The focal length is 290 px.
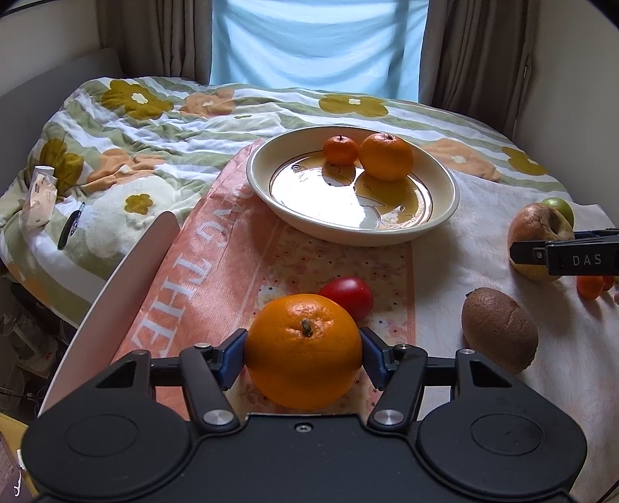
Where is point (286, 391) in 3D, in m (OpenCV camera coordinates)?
(-0.007, 0.053, 0.118)

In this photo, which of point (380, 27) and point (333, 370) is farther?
point (380, 27)

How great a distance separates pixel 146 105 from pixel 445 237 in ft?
3.740

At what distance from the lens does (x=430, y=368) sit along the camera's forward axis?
0.093 m

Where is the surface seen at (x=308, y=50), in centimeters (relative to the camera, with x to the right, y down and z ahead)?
(2.8, -113.0, 117.5)

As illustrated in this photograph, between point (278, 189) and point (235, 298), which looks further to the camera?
point (278, 189)

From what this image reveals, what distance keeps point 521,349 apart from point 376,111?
1.010 meters

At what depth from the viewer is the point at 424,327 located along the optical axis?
18.0cm

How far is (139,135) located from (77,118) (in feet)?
0.901

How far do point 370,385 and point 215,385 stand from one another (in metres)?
0.108

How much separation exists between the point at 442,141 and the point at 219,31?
4.152 feet

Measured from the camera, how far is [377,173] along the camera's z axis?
0.890 feet

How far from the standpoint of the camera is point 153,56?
102.3 centimetres

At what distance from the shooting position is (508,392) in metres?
0.061

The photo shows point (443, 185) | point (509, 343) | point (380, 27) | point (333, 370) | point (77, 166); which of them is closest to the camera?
point (333, 370)

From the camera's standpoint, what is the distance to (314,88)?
1320mm

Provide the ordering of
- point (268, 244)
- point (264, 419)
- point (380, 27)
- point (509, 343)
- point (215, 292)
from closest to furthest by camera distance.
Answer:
point (264, 419)
point (509, 343)
point (215, 292)
point (268, 244)
point (380, 27)

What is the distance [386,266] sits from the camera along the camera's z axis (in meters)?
0.216

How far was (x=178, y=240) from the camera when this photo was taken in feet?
0.701

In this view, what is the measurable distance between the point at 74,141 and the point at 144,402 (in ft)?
3.317

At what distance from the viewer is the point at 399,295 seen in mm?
198

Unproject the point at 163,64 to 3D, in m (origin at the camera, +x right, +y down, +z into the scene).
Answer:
(-0.720, -1.059, 1.076)

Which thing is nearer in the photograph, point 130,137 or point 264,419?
point 264,419
